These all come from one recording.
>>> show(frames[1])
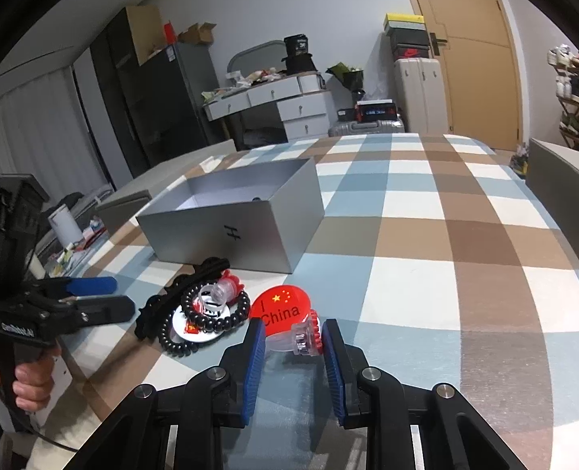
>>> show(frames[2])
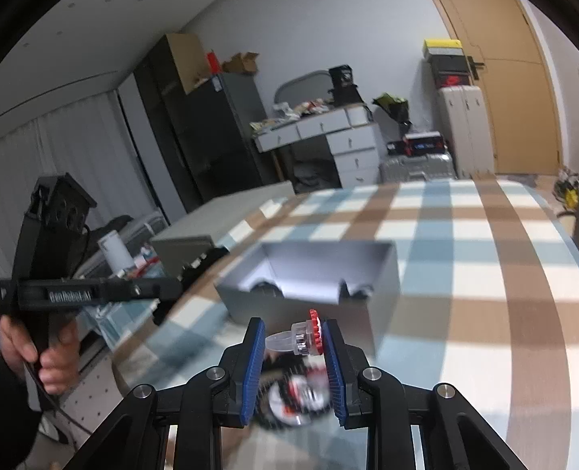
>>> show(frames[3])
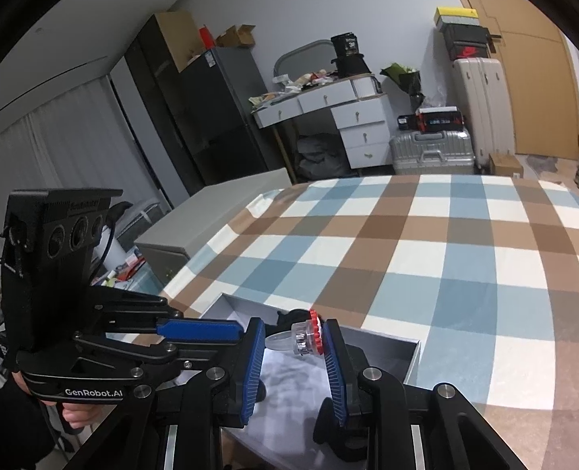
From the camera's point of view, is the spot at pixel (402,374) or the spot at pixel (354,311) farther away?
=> That's the spot at pixel (354,311).
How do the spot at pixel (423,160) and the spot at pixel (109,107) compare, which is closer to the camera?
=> Pretty sure it's the spot at pixel (423,160).
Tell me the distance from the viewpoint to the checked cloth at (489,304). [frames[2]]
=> Approximately 0.179 m.
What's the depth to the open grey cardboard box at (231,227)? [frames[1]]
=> Roughly 0.189 m.
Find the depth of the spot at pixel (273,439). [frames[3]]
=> I'd estimate 0.142 m.
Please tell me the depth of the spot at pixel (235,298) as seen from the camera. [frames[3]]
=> It's about 0.215 m away.
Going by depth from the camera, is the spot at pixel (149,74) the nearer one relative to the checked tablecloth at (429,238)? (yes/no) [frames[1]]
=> no
